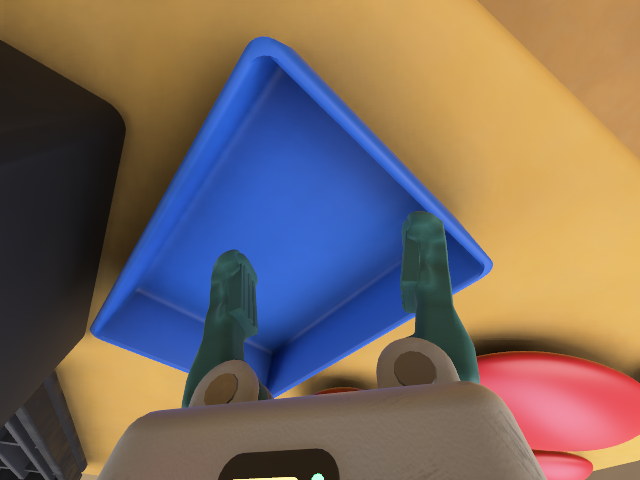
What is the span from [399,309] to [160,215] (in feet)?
0.570

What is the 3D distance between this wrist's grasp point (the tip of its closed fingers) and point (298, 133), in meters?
0.087

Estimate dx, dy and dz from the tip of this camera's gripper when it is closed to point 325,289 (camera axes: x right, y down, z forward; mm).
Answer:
(3, 44, 124)

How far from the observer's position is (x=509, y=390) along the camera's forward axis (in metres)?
0.271

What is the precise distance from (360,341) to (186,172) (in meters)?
0.175

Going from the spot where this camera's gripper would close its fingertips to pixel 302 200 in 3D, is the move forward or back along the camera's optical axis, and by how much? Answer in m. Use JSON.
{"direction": "forward", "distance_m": 0.070}

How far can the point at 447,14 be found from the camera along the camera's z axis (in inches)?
5.32

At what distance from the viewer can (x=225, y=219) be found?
8.04 inches

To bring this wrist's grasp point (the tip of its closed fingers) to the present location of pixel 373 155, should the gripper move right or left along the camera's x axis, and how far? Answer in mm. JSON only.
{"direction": "right", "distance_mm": 24}

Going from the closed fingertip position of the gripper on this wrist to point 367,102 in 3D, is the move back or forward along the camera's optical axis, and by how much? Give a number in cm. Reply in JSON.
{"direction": "forward", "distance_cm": 3.7}

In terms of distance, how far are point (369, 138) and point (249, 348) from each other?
0.883ft

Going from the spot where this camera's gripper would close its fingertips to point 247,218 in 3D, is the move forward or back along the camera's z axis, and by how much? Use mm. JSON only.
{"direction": "forward", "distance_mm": 80}

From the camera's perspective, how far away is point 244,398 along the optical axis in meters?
0.064

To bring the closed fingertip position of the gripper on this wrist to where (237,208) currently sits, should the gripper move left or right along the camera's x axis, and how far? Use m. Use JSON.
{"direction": "left", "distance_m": 0.067}

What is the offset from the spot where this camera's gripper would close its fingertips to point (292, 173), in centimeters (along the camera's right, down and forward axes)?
(-2.2, -5.2, 5.8)

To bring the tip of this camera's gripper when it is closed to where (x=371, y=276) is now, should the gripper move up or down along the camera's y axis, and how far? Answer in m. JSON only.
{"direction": "down", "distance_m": 0.030}

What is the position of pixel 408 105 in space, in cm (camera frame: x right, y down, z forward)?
(5.6, -8.5, 16.0)

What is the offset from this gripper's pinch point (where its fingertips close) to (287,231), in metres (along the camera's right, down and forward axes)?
(-0.029, -0.012, 0.086)

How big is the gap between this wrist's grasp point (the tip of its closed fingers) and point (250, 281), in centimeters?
3.8

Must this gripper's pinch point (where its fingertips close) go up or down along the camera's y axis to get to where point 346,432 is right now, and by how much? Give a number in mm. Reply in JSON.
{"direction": "down", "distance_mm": 26}
